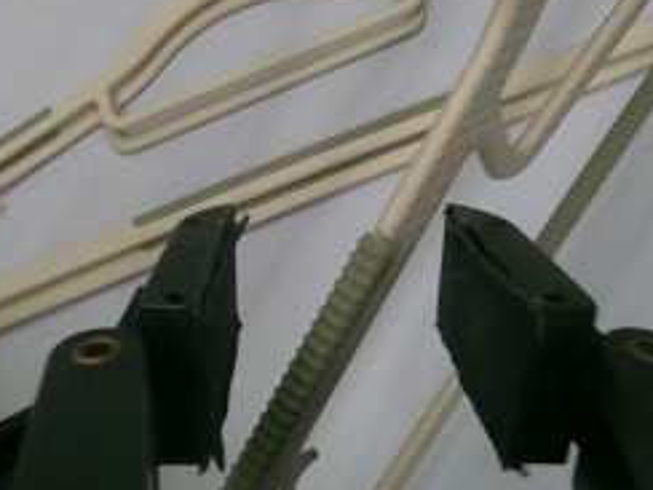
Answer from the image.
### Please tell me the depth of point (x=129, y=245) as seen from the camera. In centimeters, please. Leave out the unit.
23.9

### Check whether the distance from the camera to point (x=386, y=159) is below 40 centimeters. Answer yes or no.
yes

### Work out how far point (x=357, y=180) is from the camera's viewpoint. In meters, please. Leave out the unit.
0.238

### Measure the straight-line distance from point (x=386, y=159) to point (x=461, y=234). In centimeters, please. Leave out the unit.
14.6

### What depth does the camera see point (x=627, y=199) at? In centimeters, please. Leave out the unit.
22.3

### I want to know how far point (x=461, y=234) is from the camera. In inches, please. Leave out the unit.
3.8

